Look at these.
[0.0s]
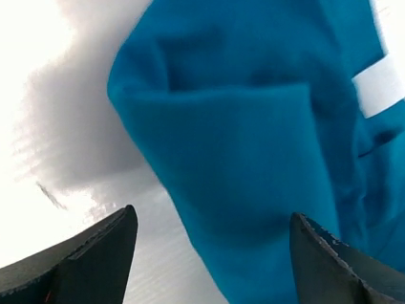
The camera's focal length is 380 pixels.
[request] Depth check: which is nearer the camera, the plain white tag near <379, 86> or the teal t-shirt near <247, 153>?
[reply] teal t-shirt
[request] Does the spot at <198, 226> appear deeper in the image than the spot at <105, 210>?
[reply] no
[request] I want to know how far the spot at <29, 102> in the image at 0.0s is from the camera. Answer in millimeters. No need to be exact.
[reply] 156
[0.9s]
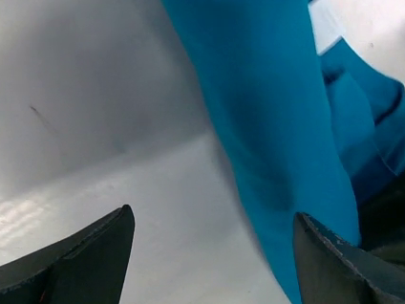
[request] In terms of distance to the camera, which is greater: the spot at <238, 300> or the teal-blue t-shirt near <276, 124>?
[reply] spot at <238, 300>
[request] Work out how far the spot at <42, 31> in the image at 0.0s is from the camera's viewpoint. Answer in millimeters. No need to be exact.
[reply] 149
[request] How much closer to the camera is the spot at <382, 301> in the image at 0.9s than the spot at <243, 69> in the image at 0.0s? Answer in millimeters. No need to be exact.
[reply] 104
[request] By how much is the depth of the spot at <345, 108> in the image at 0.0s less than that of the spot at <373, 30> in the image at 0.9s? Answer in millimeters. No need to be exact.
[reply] 32
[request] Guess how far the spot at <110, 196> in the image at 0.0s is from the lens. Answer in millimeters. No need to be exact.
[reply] 177
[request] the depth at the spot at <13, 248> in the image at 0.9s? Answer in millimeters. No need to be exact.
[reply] 173
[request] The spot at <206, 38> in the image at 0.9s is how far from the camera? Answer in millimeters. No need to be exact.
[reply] 150
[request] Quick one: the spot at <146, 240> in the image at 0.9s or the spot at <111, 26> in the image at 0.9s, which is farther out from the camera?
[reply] spot at <146, 240> in the image at 0.9s
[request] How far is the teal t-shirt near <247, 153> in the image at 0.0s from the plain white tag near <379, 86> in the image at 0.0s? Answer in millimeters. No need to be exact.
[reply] 97
